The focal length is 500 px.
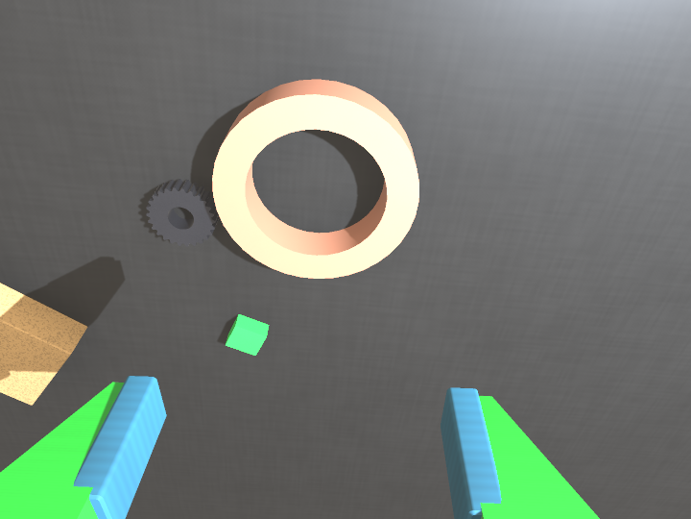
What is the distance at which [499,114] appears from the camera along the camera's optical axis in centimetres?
26.7

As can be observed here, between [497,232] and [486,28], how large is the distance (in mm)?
119

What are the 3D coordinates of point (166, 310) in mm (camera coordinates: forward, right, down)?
(351, -125, 36)

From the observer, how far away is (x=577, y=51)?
0.248m

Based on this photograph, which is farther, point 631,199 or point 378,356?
point 378,356

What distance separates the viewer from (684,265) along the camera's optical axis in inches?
12.77

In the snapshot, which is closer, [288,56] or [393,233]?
[288,56]

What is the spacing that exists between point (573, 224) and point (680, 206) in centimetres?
6.2

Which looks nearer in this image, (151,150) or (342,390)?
(151,150)

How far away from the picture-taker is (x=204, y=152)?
281 millimetres

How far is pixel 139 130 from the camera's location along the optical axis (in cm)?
27.4

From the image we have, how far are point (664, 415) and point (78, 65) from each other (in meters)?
0.484

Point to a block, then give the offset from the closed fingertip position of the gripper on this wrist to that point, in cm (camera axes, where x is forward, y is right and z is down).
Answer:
(247, 334), offset (23.8, -5.8, 2.1)

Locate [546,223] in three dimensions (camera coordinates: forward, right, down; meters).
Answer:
(0.307, 0.122, -0.022)

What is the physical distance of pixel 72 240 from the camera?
317 mm

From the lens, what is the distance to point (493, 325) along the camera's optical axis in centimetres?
35.6

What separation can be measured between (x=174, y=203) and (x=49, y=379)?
17.2 cm

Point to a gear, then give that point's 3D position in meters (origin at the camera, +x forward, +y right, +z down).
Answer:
(187, 201), at (0.286, -0.090, -0.033)

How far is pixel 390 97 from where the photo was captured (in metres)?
0.262
